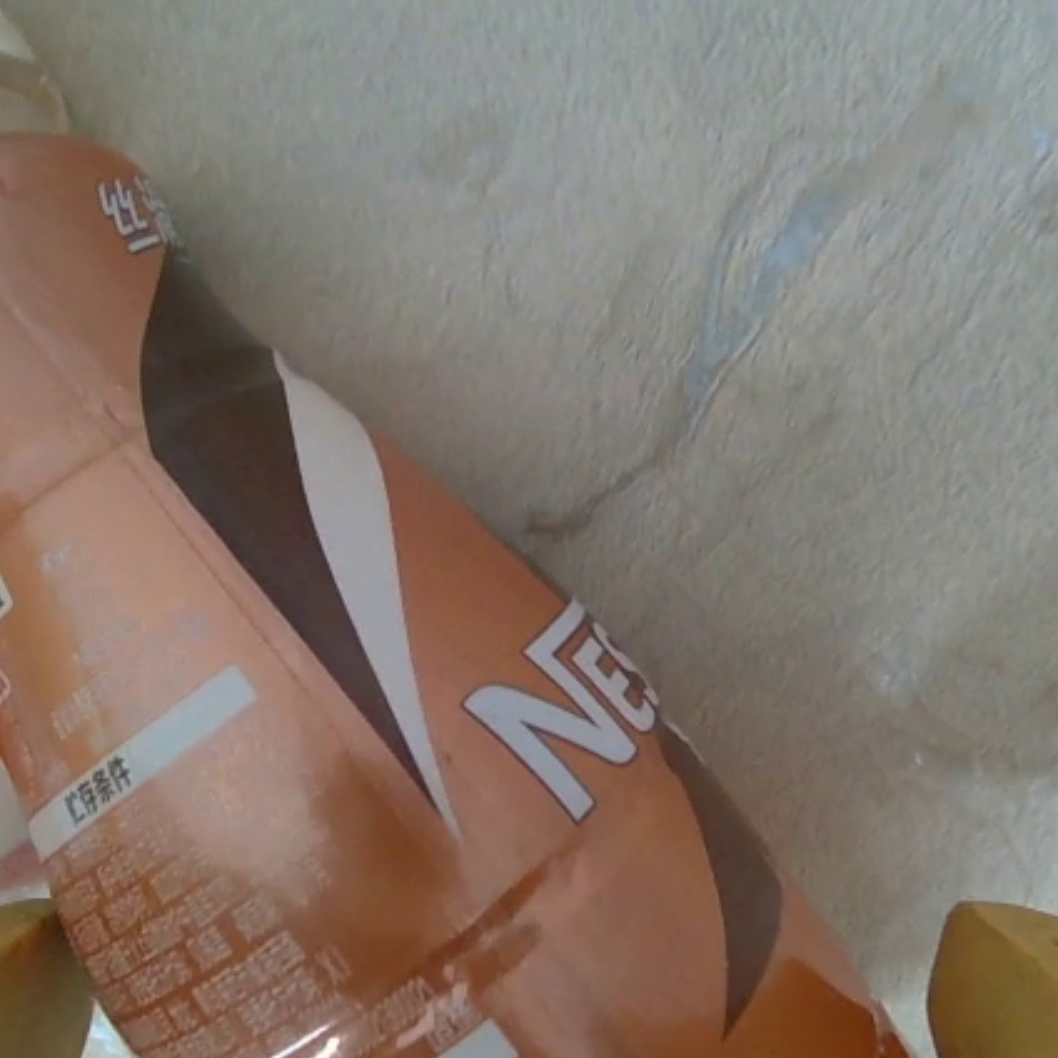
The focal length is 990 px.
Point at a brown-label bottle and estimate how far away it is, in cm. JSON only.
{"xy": [335, 749], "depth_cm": 7.0}
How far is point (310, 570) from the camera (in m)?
0.074
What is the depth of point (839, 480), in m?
0.100
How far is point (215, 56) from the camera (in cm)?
10.0
